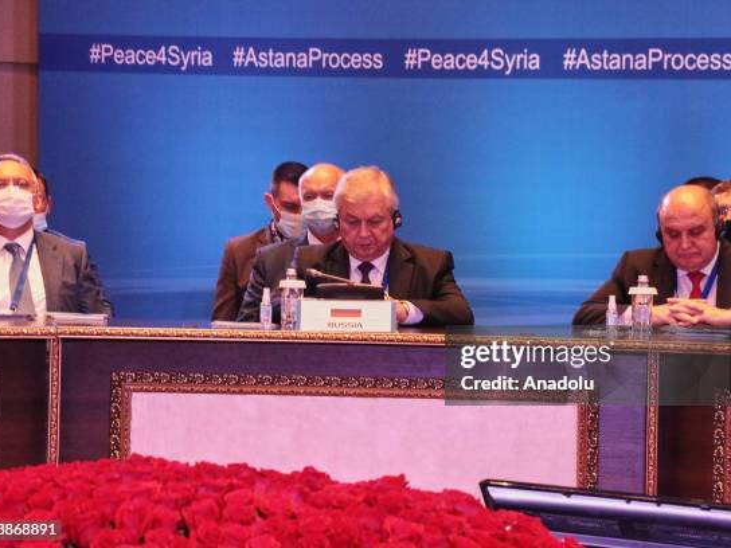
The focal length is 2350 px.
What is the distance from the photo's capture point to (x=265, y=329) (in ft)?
23.8

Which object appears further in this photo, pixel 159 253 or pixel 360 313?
pixel 159 253

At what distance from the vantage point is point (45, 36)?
12207mm

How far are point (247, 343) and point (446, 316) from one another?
3.88 ft

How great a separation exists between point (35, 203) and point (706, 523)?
7686 mm

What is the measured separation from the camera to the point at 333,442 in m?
6.99

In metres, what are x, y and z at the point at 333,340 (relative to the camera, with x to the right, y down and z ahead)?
(-0.10, 0.20, 7.09)

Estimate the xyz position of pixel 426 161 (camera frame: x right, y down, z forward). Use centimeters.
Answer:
(32, -59, 1241)

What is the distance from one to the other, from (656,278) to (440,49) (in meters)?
4.03

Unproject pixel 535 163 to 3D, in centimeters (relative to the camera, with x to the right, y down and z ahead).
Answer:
(90, -58, 1240)

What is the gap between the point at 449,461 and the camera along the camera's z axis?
694cm

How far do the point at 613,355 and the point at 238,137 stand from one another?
5735 mm

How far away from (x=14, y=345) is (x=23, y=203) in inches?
78.5

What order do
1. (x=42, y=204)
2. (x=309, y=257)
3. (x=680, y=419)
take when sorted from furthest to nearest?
(x=42, y=204), (x=309, y=257), (x=680, y=419)

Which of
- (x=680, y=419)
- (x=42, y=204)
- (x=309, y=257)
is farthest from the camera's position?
(x=42, y=204)

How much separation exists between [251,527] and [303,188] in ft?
27.7

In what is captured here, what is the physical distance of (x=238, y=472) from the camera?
7.04 ft

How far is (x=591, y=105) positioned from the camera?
12.2 meters

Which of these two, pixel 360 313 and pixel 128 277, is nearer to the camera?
pixel 360 313

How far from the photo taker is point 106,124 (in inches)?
484

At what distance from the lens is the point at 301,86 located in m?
12.3

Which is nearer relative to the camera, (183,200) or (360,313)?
(360,313)

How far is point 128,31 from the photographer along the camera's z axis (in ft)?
40.0
